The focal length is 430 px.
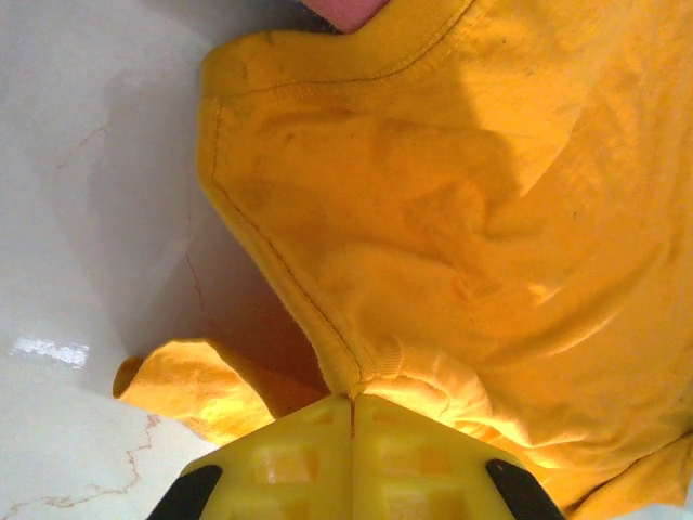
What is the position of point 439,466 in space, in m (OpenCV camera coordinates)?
(0.015, 0.034, 0.069)

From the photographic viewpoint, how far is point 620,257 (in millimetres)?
313

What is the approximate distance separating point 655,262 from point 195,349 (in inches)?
13.43

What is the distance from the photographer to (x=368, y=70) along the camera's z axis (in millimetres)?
152

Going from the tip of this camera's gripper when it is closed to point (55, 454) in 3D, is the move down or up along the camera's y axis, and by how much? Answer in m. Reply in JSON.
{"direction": "down", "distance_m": 0.058}

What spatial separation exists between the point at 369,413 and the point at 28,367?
0.584ft

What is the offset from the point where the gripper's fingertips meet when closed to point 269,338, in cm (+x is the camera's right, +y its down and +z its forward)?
(-4.3, 0.7, 13.1)

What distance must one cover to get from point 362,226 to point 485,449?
0.511 feet

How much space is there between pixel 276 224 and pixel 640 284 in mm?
297

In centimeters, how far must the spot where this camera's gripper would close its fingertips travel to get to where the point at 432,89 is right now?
11.6

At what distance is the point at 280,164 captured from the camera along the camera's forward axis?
19.6 centimetres

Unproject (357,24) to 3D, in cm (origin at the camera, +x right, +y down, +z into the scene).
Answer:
(0.3, -7.3, 13.2)

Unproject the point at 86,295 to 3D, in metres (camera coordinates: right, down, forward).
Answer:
(-0.114, 0.016, 0.184)

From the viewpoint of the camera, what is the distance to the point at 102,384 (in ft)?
0.651

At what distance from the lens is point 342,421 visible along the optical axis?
0.077m

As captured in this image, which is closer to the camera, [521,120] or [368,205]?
[521,120]

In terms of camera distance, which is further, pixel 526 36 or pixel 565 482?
pixel 565 482

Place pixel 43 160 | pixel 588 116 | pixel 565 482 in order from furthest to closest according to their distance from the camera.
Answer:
pixel 565 482, pixel 588 116, pixel 43 160

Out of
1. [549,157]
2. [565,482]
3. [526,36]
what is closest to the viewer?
[526,36]

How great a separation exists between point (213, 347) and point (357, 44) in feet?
0.447

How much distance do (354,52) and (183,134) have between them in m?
0.082

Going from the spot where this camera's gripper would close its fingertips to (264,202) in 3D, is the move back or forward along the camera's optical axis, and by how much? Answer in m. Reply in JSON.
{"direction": "forward", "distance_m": 0.100}

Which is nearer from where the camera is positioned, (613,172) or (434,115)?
(434,115)

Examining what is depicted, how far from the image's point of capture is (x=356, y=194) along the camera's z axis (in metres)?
0.213

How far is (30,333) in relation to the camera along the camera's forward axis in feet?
0.592

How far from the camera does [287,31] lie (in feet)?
0.545

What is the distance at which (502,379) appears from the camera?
0.296 meters
